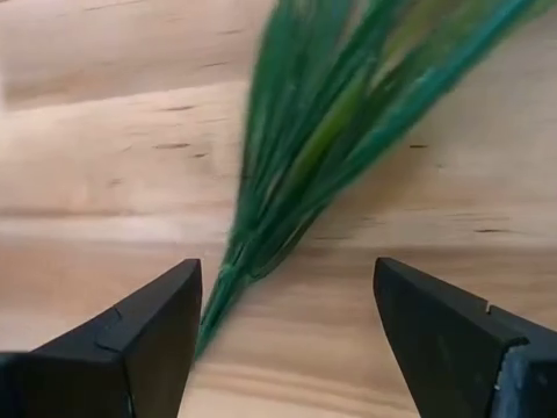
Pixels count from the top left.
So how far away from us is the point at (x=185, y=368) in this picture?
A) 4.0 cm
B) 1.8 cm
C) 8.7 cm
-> C
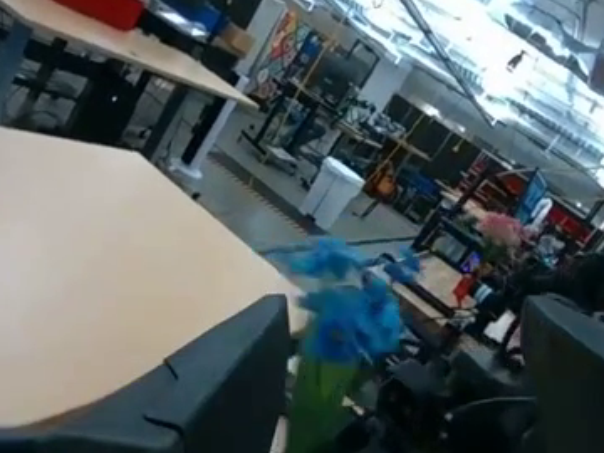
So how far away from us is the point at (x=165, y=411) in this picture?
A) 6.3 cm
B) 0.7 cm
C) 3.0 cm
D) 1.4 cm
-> A
